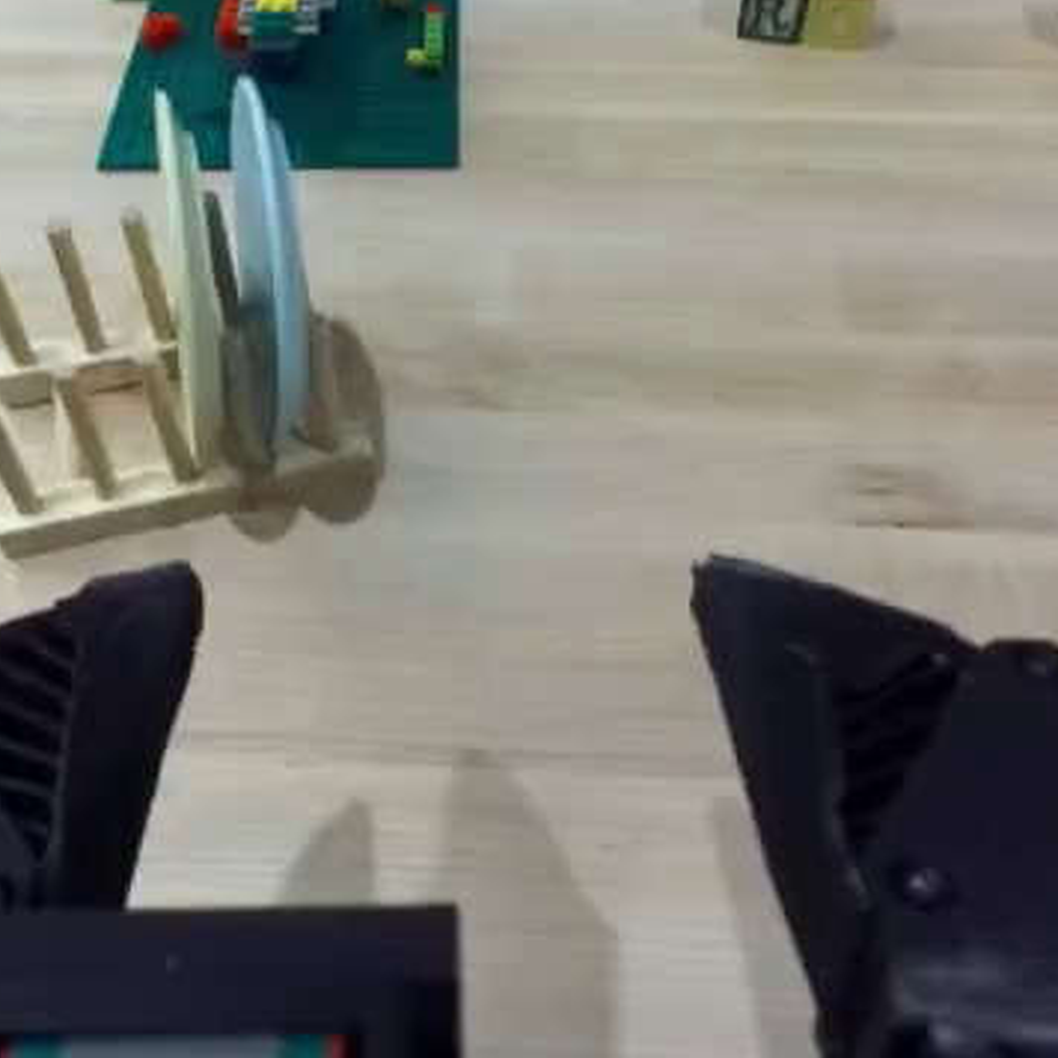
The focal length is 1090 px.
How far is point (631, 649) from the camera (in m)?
0.337
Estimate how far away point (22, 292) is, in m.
0.436
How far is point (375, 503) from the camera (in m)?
0.371
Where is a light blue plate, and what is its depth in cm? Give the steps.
Pixel: (271, 283)
Edge pixels: (248, 78), (290, 435)
Apparent size = sqrt((290 - 248)^2 + (435 - 78)^2) = 359 px
Real size ≈ 10.3 cm
Depth = focal length * real size / apparent size = 1090 * 10.3 / 359 = 31.3 cm
